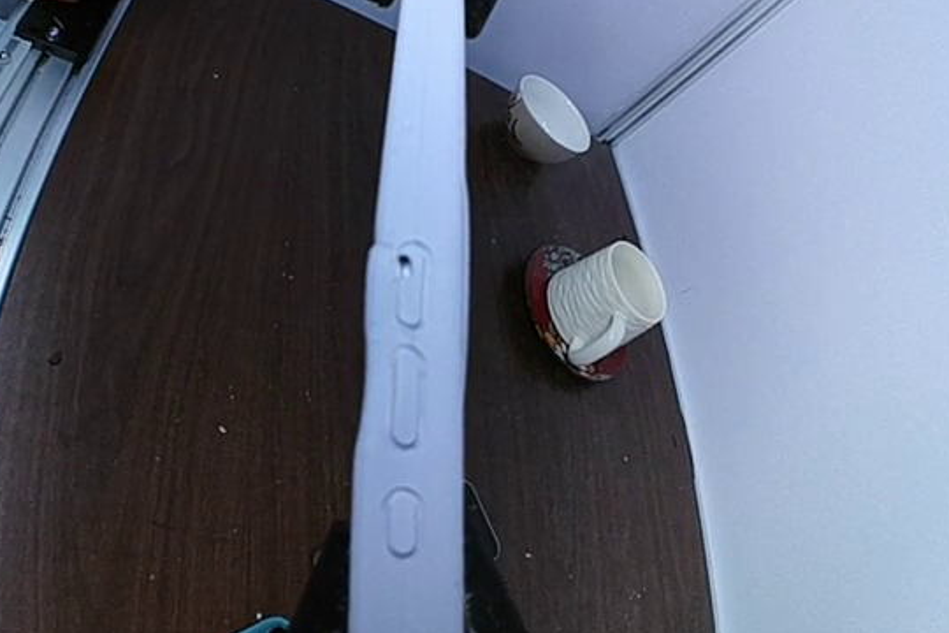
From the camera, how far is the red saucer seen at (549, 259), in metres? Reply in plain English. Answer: Measured from the camera, the red saucer seen at (549, 259) is 0.620 m away.
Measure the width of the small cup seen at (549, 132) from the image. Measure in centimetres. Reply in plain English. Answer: The true width of the small cup seen at (549, 132) is 10.1 cm.
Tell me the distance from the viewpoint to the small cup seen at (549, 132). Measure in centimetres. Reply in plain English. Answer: The small cup seen at (549, 132) sits 65.9 cm from the camera.
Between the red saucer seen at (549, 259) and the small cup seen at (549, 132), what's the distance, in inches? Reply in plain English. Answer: The Euclidean distance from the red saucer seen at (549, 259) to the small cup seen at (549, 132) measures 5.8 in.
